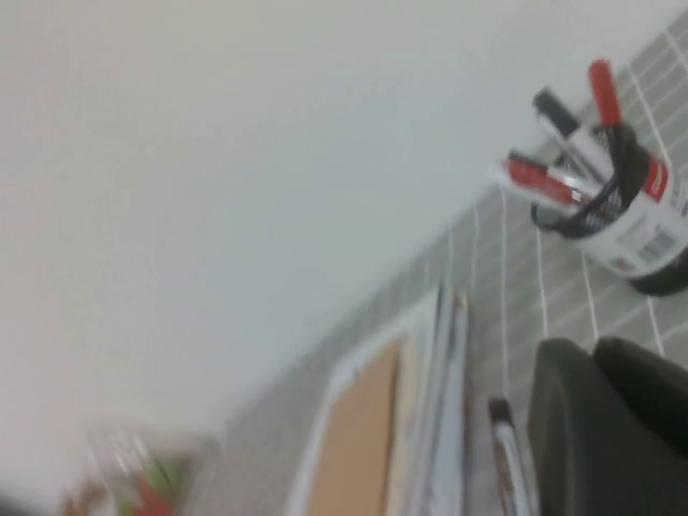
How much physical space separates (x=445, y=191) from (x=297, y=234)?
223 millimetres

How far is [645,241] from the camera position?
0.433 meters

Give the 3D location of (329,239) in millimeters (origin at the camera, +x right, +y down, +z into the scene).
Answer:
(-9, -38, 938)

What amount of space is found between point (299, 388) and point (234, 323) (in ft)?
0.496

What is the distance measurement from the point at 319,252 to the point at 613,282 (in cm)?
50.1

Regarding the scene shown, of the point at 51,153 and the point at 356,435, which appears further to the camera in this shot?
the point at 51,153

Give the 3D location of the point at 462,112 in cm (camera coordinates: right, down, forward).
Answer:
(15.3, -18.4, 78.3)

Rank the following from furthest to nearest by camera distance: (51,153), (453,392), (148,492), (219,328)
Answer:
1. (148,492)
2. (219,328)
3. (51,153)
4. (453,392)

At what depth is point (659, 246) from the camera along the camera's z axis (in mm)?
434

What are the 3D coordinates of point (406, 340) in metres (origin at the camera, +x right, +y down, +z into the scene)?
(0.071, 0.074, 0.641)

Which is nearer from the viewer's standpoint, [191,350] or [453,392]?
[453,392]

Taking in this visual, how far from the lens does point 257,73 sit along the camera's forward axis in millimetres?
785

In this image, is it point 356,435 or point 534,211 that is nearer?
point 534,211

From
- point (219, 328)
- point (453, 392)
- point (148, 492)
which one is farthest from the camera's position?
point (148, 492)

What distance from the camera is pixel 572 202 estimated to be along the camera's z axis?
17.39 inches

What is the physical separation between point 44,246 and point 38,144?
7.33 inches

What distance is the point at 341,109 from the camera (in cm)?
80.1

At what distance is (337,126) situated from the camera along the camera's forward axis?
817 millimetres

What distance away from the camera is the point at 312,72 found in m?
0.775

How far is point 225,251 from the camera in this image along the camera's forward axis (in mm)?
974

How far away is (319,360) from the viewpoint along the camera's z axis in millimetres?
1057

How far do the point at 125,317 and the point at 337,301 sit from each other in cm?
35.9

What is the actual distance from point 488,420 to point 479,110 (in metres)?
0.389
